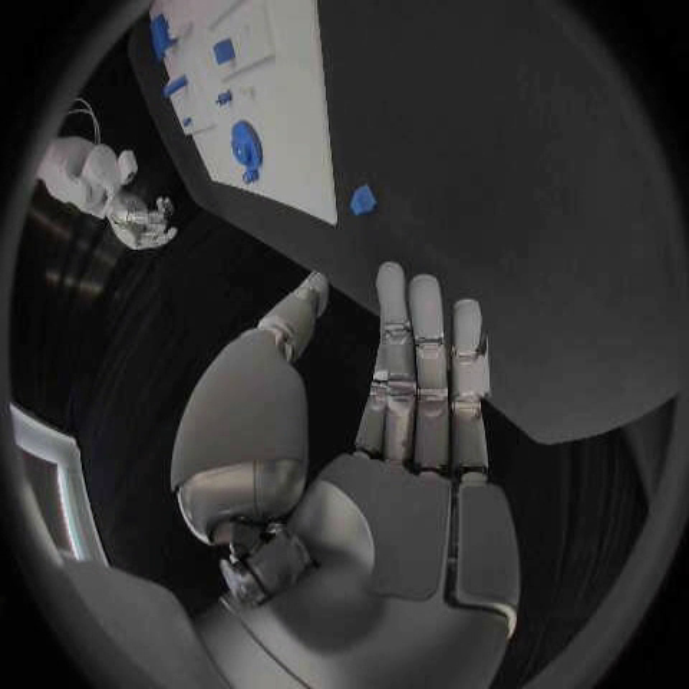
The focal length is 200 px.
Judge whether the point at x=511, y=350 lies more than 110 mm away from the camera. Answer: Yes.
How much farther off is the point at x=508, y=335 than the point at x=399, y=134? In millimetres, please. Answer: 64
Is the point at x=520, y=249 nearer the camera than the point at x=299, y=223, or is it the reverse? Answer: point at x=520, y=249
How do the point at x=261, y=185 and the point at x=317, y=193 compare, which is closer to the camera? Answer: point at x=317, y=193
